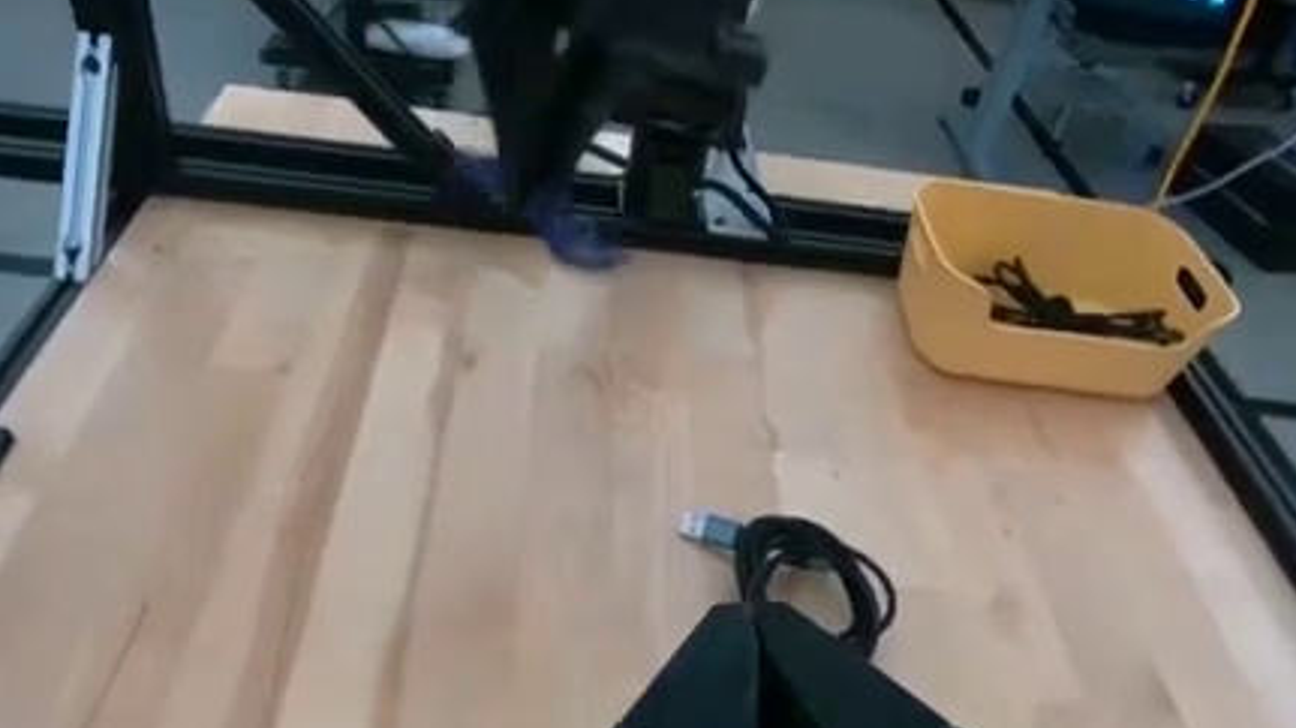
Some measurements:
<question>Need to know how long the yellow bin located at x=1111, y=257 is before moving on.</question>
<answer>8.4 inches</answer>
